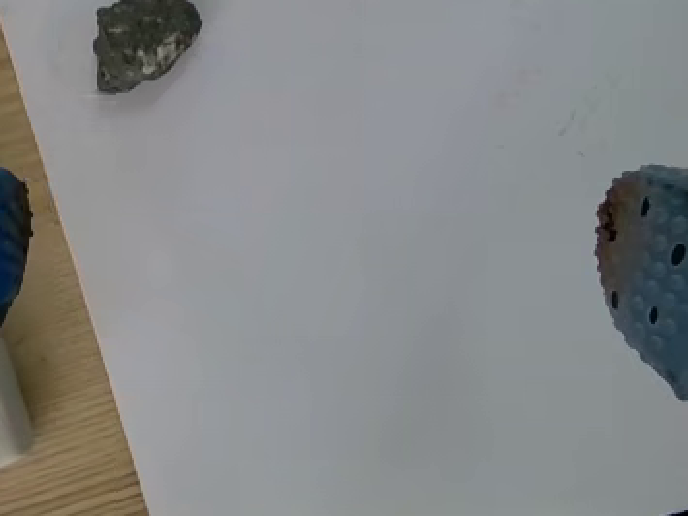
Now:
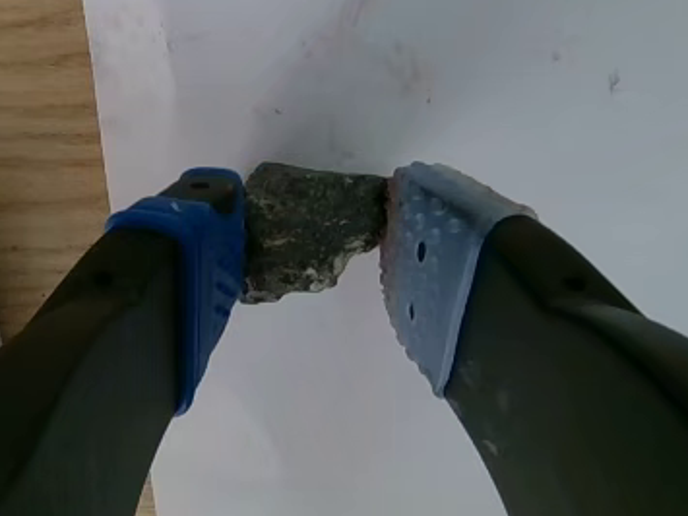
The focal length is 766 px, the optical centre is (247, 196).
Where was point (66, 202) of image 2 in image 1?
out of view
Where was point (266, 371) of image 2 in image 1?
[144, 169]
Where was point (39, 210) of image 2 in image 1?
out of view
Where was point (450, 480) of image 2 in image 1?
[303, 232]
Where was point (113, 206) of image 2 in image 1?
[15, 65]
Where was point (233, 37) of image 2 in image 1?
out of view
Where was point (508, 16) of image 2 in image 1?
out of view
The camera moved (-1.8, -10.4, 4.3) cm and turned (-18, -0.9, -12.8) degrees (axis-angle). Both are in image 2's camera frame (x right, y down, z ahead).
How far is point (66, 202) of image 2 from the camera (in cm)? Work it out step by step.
Match in image 1: out of view, so can't triangulate
Depth ≈ 13.0 cm
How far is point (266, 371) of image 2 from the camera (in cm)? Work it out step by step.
Match in image 1: (144, 169)
Lens distortion: small
Without the rotation = (144, 169) rotated by (18, 0.9, 12.8) degrees = (187, -104)
Disparity in y = -104 − 371 = -475 px
Pixels from centre = -104 − 196 = -300 px
Depth = (focal length × move down − pixels from centre × move ahead) ÷ disparity = (766 × (-10.4) − (-300) × 4.3) ÷ (-475) = (-7966.4 − (-1290)) ÷ (-475) = -6676.4 ÷ (-475) = 14.1 cm
